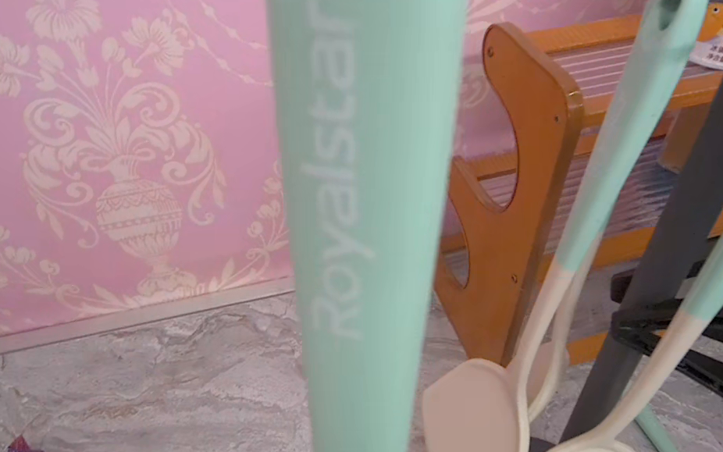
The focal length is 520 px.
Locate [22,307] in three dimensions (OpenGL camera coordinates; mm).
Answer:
(-372, -84, -571)

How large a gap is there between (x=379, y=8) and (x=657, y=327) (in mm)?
248

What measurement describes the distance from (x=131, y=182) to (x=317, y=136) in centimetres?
51.2

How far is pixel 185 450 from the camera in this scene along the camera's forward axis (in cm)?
47.5

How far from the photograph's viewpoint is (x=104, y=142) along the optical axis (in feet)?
1.554

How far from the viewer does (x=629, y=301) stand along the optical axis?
24.9 cm

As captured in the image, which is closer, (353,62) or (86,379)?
(353,62)

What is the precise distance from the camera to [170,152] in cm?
49.5

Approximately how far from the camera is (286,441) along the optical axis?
0.479 meters

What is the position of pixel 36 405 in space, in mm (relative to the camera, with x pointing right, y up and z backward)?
(-318, -164, -507)

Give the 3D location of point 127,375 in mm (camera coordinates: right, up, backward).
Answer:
(-238, -143, -530)

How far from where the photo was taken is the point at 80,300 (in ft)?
1.919

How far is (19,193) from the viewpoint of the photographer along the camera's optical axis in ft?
1.591

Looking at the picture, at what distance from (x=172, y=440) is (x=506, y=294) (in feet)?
1.072

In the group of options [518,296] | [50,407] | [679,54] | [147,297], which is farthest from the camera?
[147,297]

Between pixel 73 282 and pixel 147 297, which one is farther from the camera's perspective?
pixel 147 297

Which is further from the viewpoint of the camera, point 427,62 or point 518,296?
point 518,296

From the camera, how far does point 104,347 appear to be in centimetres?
55.2

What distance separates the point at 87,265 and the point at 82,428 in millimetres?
156

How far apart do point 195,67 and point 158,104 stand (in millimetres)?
48

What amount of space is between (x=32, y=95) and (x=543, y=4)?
1.486 feet

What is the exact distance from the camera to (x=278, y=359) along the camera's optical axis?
21.30 inches

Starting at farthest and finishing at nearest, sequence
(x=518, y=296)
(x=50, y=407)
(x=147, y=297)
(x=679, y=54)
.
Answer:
(x=147, y=297)
(x=50, y=407)
(x=518, y=296)
(x=679, y=54)
